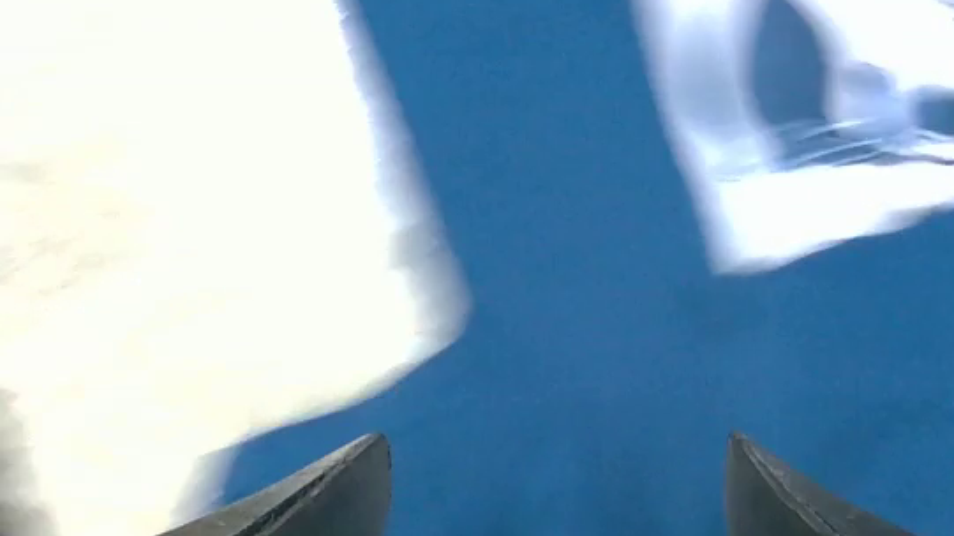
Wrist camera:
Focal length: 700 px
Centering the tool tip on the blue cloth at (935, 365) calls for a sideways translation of 14.7 cm to the right.
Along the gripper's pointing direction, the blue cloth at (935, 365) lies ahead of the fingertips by 9.6 cm.
